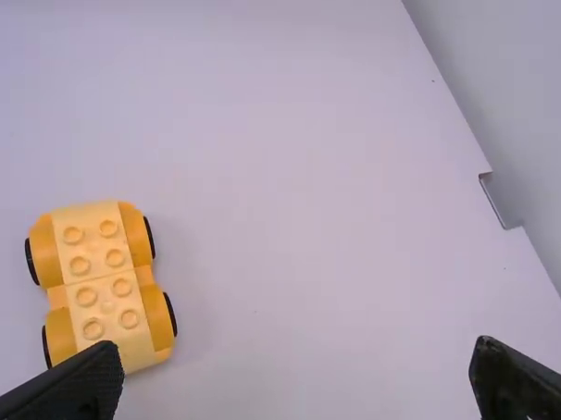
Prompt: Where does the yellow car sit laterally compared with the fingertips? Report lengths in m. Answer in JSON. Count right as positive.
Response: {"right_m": -0.101}

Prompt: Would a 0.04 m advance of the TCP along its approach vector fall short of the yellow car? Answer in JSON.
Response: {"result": true}

